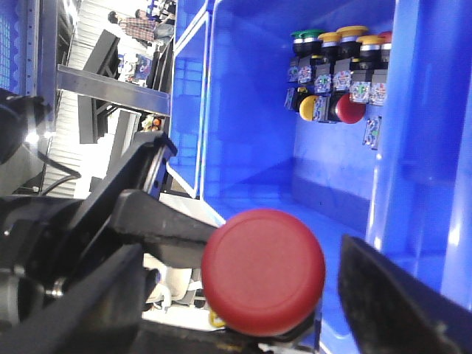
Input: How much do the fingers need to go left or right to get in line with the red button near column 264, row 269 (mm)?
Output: Right: 5 mm.
